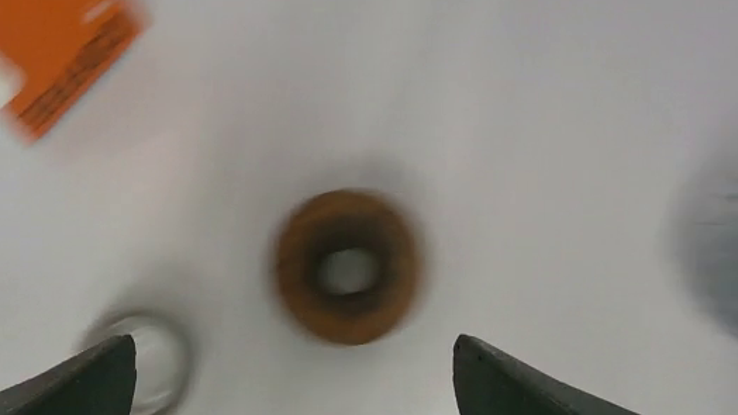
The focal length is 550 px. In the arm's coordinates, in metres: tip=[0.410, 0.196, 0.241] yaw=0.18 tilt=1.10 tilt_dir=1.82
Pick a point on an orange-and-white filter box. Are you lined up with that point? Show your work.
Orange-and-white filter box: at (47, 16)
Spot straight below the gripper: (344, 378)
Gap right in the image ≈ -0.178 m
Gap up in the image ≈ 0.225 m
Image right, in the arm's axes = (cos(yaw), sin(yaw)) = (cos(0.18), sin(0.18)) = (0.984, 0.179)
Image up, in the arm's axes = (-sin(yaw), cos(yaw)) = (-0.179, 0.984)
Move = gap right × image right + gap up × image up = -0.178 × (0.984, 0.179) + 0.225 × (-0.179, 0.984) = (-0.215, 0.190) m
Goal = tip + move = (0.410, 0.196) + (-0.215, 0.190) = (0.195, 0.386) m
Distance to move = √((-0.215)² + 0.190²) = 0.287 m
Lined up (within 0.02 m)? 0.287 ≥ 0.02, so no
